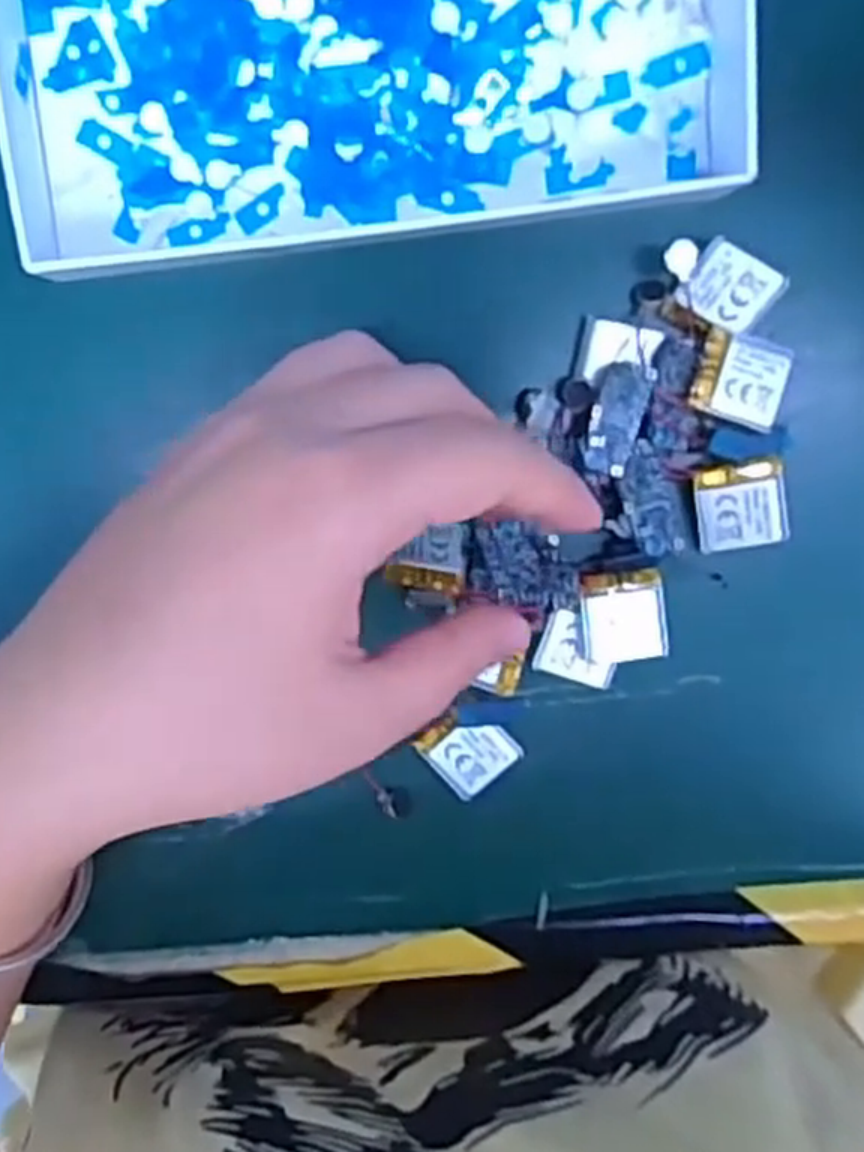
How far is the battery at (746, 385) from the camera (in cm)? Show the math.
Edges: (697, 366), (784, 392)
Real span ≈ 2.3 cm
Span in pixels = sqrt((784 - 697)^2 + (392 - 366)^2) = 91 px
Focal length ≈ 1060 px
Distance = focal length * real span / span in pixels = 1060 * 2.3 / 91 = 26.8 cm
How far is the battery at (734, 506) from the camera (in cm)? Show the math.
Edges: (695, 514), (786, 501)
Real span ≈ 2.4 cm
Span in pixels = sqrt((786 - 695)^2 + (514 - 501)^2) = 92 px
Distance = focal length * real span / span in pixels = 1060 * 2.4 / 92 = 27.7 cm
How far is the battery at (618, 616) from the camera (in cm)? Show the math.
Edges: (625, 571), (625, 663)
Real span ≈ 2.5 cm
Span in pixels = 663 - 571 = 92 px
Distance = focal length * real span / span in pixels = 1060 * 2.5 / 92 = 28.8 cm
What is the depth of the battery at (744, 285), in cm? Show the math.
Edges: (701, 254), (777, 301)
Real span ≈ 2.2 cm
Span in pixels = sqrt((777 - 701)^2 + (301 - 254)^2) = 89 px
Distance = focal length * real span / span in pixels = 1060 * 2.2 / 89 = 26.2 cm
